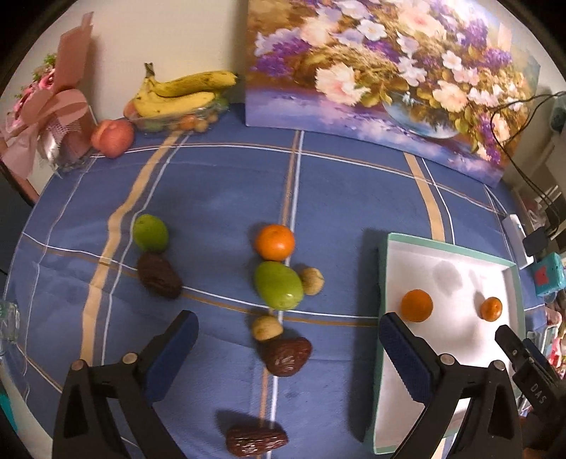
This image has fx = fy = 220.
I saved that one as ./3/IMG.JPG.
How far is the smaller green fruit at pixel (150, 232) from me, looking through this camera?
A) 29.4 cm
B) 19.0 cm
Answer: B) 19.0 cm
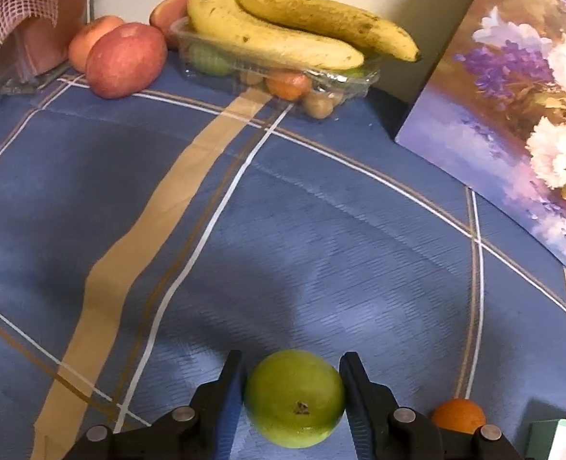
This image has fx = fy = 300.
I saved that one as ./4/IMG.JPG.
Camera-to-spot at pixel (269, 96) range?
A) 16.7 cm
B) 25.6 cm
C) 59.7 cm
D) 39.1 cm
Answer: B) 25.6 cm
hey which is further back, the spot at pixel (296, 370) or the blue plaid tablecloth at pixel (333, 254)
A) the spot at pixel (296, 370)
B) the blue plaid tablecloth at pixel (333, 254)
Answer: B) the blue plaid tablecloth at pixel (333, 254)
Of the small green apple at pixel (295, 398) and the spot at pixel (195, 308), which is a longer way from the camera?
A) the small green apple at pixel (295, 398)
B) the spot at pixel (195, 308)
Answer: B) the spot at pixel (195, 308)
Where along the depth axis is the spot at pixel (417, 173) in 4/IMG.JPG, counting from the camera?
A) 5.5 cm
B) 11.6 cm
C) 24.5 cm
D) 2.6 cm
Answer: C) 24.5 cm
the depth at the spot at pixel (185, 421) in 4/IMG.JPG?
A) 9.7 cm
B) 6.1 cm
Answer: B) 6.1 cm
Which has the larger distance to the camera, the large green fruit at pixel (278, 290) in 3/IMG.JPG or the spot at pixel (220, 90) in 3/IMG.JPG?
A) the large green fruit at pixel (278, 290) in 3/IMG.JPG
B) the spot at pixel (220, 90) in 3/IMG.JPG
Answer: B) the spot at pixel (220, 90) in 3/IMG.JPG
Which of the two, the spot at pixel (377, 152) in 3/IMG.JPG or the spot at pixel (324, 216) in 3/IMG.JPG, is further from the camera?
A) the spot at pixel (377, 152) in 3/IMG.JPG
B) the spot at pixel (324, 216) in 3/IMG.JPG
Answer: A) the spot at pixel (377, 152) in 3/IMG.JPG
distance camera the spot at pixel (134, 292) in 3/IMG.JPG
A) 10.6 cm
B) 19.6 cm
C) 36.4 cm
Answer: B) 19.6 cm
